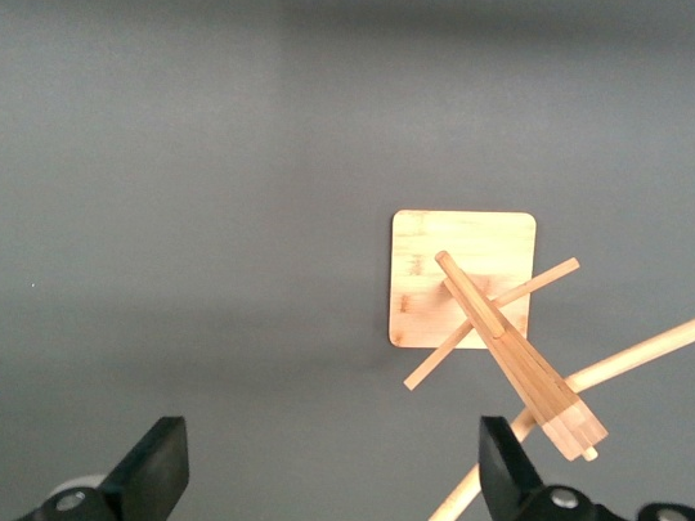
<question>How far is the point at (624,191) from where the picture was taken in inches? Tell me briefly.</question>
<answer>The depth is 22.0 inches.</answer>
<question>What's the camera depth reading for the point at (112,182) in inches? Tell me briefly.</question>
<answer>Maybe 22.6 inches.</answer>
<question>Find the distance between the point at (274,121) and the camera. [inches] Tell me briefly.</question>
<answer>That's 21.9 inches.</answer>
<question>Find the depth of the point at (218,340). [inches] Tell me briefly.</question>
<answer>Approximately 23.7 inches.</answer>
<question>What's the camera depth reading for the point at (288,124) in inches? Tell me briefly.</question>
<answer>It's about 21.9 inches away.</answer>
